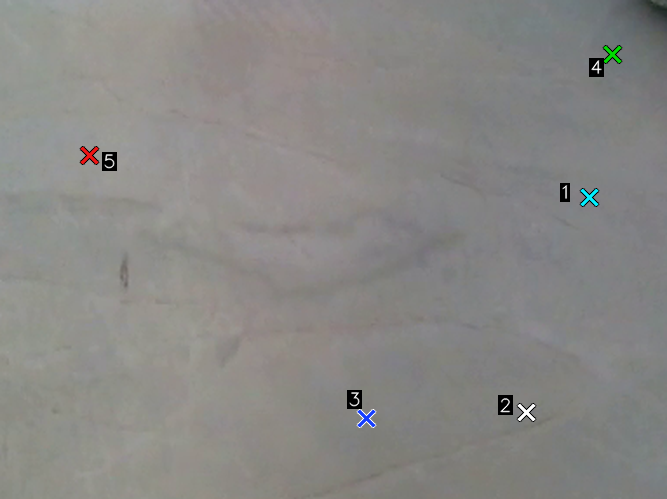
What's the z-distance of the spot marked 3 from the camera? About 6.9 in
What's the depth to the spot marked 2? About 7.1 in
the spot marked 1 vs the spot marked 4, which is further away The spot marked 4
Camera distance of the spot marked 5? About 9.4 in
